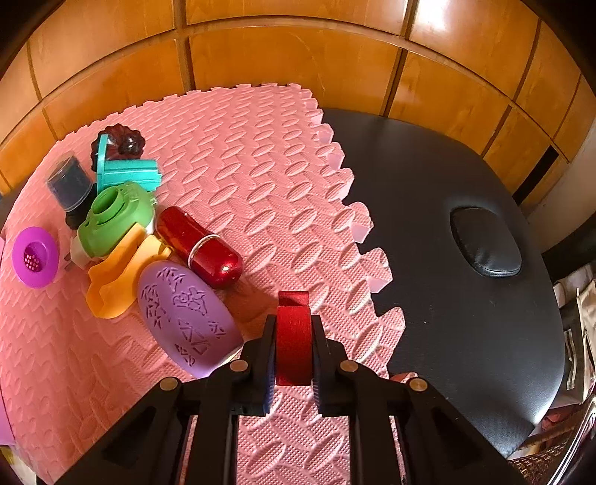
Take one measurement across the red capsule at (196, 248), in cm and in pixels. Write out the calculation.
Physical size ≈ 2.3 cm
Edges: (184, 262), (211, 232)
Size in the image = √((211 − 184)² + (262 − 232)²) = 40 px
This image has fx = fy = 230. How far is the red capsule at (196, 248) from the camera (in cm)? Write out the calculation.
Depth = focal length × physical size ÷ size in the image = 230 × 2.3 ÷ 40 = 13.2 cm
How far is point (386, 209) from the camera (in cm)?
19.6
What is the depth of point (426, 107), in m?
0.349
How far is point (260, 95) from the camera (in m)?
0.284
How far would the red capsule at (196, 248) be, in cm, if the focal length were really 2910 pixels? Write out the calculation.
Depth = focal length × physical size ÷ size in the image = 2910 × 2.3 ÷ 40 = 167.3 cm
